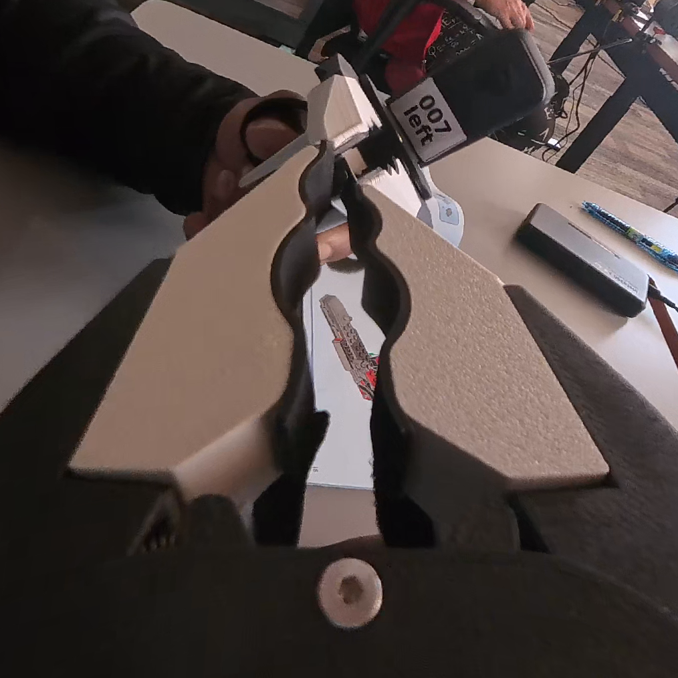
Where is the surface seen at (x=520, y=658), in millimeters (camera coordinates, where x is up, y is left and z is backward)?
(-26, -16, -53)

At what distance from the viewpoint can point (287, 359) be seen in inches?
3.21

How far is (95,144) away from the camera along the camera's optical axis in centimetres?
33.0

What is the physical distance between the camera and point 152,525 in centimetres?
6.6

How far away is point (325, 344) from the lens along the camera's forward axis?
356 millimetres

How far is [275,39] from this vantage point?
1.738 metres

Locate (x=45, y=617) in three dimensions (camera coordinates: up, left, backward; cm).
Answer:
(-2.4, 2.6, -5.6)

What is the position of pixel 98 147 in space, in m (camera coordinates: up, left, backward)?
(0.125, 0.155, -0.331)

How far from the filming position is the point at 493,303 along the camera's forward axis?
0.091 meters

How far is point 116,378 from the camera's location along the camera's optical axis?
0.079 meters

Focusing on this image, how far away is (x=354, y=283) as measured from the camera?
1.290 ft

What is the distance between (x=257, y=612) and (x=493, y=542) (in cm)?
2.5

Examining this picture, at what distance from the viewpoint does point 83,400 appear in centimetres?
7.6
